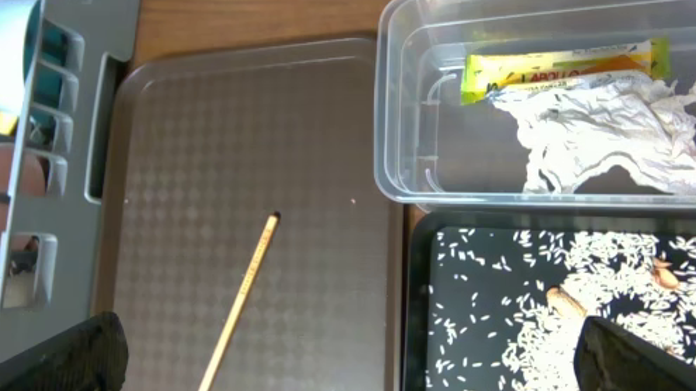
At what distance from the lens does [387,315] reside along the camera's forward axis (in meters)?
0.355

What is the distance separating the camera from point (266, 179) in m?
0.407

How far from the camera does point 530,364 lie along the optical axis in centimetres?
32.5

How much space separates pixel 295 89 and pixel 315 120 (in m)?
0.036

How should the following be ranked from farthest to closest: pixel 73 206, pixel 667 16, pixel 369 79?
pixel 73 206, pixel 369 79, pixel 667 16

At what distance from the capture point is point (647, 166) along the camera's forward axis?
0.302 meters

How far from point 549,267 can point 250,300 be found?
0.241 m

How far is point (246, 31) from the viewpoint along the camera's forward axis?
43.7 cm

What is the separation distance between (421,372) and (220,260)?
0.197 m

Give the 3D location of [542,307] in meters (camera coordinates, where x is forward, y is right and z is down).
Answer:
(0.328, 0.139, 0.080)

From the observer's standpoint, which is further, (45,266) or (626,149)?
(45,266)

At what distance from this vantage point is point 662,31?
313 mm

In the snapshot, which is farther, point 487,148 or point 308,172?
point 308,172

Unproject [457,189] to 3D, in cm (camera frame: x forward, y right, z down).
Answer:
(35.4, 8.5, -0.5)

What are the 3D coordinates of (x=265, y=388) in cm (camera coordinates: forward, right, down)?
(38.1, -6.9, 16.1)

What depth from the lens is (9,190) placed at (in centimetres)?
36.4

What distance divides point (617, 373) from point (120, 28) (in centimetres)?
51.3

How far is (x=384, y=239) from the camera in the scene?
1.201ft

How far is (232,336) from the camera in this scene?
39.6 cm

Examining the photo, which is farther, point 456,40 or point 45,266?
point 45,266

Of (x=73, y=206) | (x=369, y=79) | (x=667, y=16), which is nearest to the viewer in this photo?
(x=667, y=16)

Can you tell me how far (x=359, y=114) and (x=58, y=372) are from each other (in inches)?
13.09

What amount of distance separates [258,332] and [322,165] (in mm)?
153
